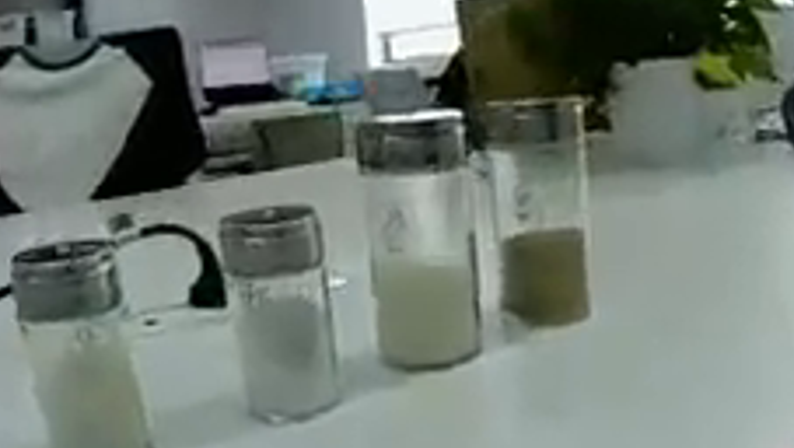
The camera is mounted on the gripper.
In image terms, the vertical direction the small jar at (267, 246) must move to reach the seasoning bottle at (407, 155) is up.
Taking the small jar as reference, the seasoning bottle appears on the right side in the photo.
